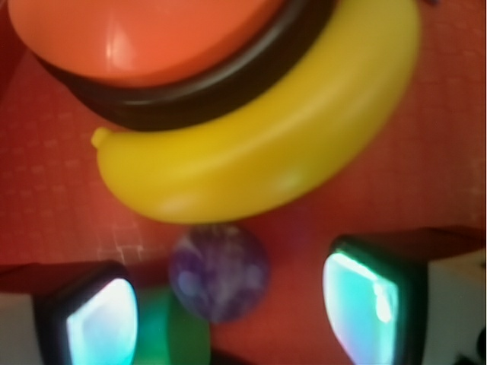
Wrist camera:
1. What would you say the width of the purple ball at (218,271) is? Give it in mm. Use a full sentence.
The real width of the purple ball at (218,271) is roughly 25 millimeters.
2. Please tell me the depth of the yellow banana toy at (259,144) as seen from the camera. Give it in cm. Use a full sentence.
From where the picture was taken, the yellow banana toy at (259,144) is about 5.3 centimeters away.
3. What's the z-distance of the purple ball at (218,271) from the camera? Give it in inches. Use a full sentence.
The estimated depth of the purple ball at (218,271) from the camera is 2.3 inches.
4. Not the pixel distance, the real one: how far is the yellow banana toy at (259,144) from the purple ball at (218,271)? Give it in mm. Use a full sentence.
As the crow flies, the yellow banana toy at (259,144) to the purple ball at (218,271) is 30 millimeters.
